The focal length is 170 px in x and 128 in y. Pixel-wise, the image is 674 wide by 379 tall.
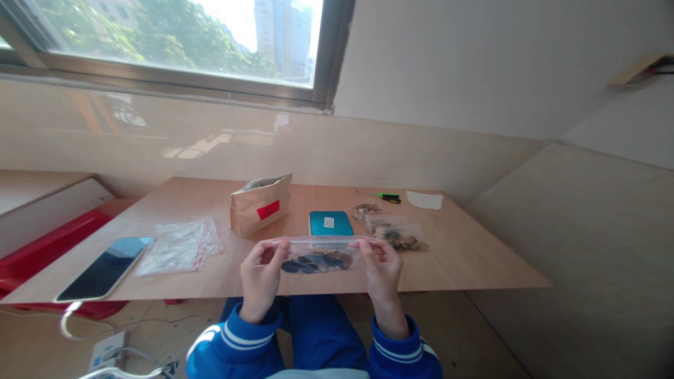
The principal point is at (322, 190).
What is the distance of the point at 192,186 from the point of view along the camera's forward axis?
0.664 metres

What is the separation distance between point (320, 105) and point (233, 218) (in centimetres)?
51.0

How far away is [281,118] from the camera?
3.958 feet

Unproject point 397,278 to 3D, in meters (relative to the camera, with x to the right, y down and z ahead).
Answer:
(0.115, 0.179, 0.257)

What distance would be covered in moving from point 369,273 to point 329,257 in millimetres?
67

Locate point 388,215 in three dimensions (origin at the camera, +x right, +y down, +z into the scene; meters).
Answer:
(0.239, 0.118, 0.605)

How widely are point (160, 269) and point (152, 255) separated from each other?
0.046 m

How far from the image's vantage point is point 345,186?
0.779 meters

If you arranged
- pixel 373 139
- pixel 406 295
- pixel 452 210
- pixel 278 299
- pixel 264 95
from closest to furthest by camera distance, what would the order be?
pixel 278 299 < pixel 264 95 < pixel 373 139 < pixel 452 210 < pixel 406 295

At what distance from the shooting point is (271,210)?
0.468 meters

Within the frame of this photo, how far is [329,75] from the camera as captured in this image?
0.466 m

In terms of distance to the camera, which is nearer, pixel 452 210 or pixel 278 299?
pixel 278 299

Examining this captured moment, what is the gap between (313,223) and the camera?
1.722 feet

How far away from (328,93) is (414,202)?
635 millimetres

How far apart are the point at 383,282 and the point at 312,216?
335mm

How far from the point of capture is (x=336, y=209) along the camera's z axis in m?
0.634

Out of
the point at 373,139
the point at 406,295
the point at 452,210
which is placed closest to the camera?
the point at 373,139

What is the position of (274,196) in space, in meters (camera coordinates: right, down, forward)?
(-0.119, 0.020, 0.419)

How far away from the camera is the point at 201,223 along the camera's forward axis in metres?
0.492

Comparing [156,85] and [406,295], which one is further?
[406,295]

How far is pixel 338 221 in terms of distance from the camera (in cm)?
54.5

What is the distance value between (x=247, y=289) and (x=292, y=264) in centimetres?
7.5

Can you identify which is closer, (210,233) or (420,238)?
(210,233)
